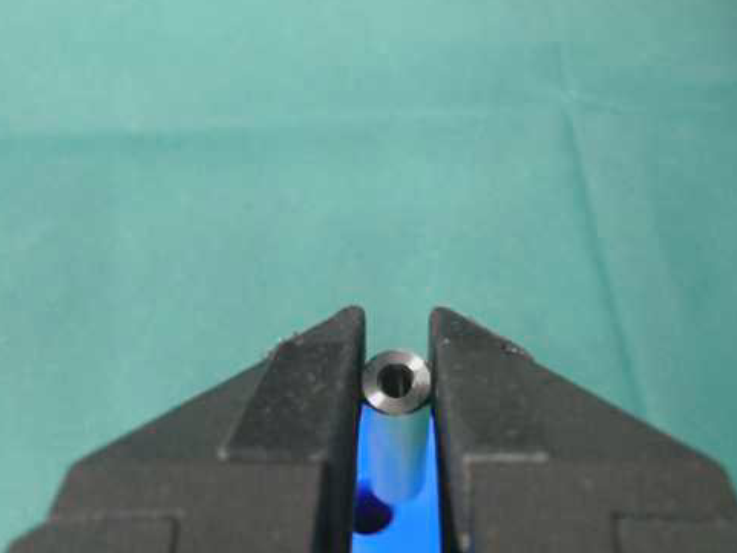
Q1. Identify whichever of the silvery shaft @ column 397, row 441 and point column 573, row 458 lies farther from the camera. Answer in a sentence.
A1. The silvery shaft @ column 397, row 441 is farther.

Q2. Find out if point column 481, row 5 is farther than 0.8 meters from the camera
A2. No

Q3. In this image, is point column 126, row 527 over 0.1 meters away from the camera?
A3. No

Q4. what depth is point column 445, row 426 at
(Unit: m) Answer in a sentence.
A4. The depth is 0.123 meters.

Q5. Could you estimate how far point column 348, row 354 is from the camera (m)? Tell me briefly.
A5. Depth: 0.127 meters.

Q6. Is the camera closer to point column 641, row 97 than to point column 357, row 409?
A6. No

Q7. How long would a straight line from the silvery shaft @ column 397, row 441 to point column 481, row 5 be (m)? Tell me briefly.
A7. roughly 0.251 meters

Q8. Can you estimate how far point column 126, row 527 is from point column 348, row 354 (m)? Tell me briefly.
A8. ~0.049 meters

